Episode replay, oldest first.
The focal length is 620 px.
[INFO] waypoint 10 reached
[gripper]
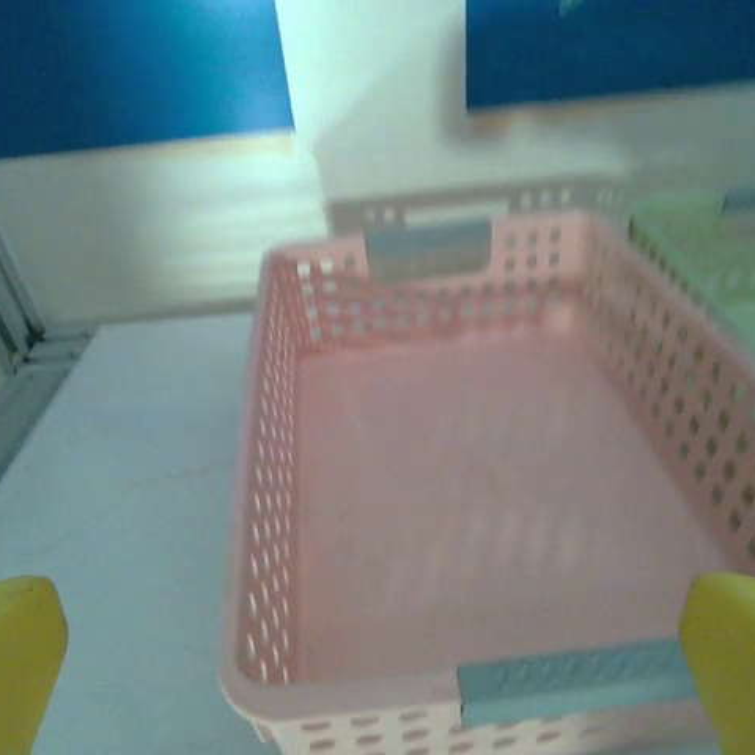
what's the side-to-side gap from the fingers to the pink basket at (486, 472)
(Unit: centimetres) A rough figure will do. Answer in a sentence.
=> I'd say 6 centimetres to the right.
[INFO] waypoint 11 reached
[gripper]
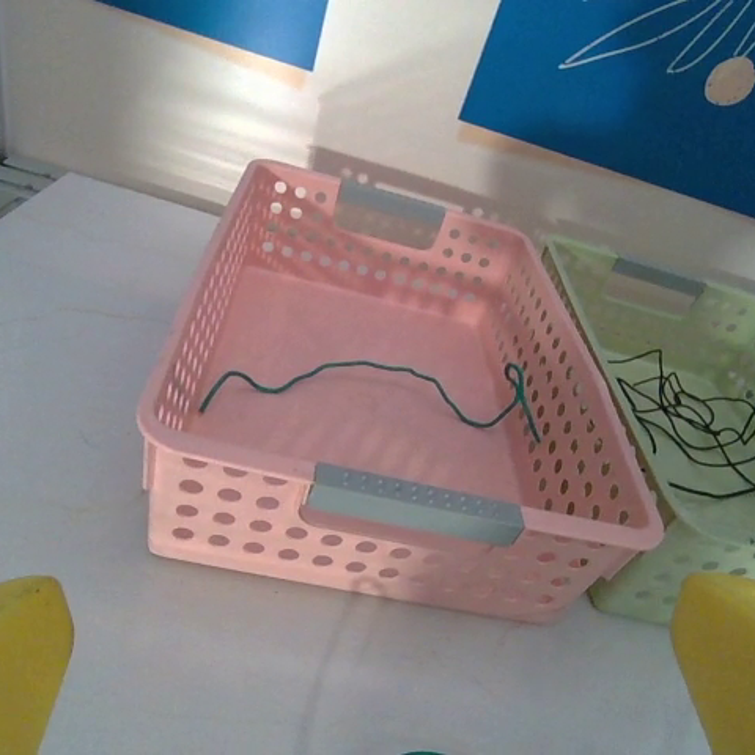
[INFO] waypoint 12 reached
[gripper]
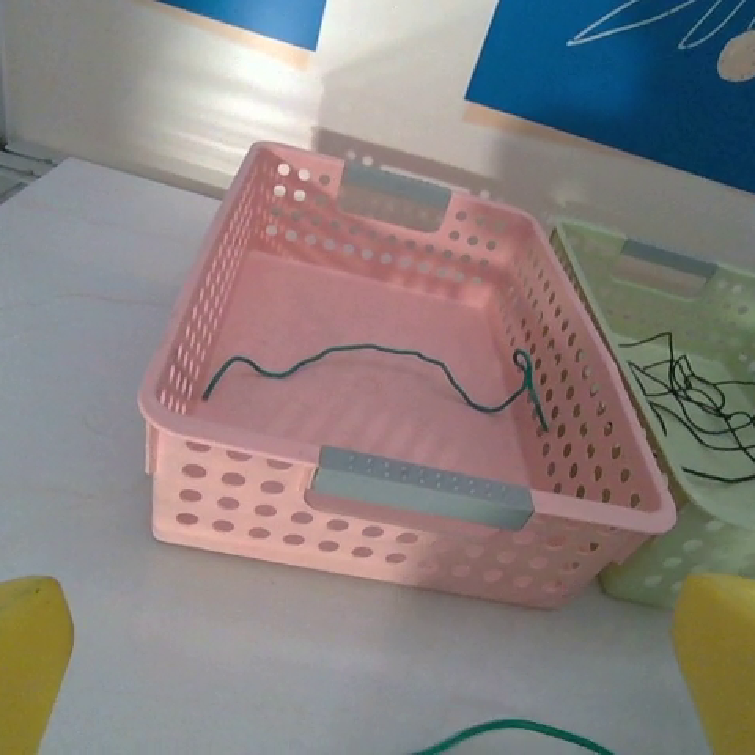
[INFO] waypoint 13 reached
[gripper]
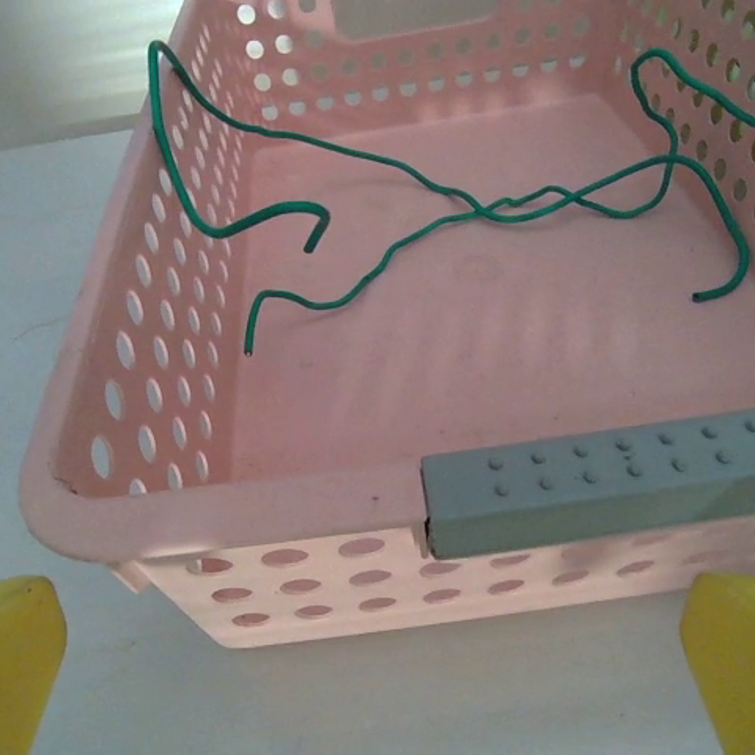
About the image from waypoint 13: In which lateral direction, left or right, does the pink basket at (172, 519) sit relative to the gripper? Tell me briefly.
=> My answer: left.
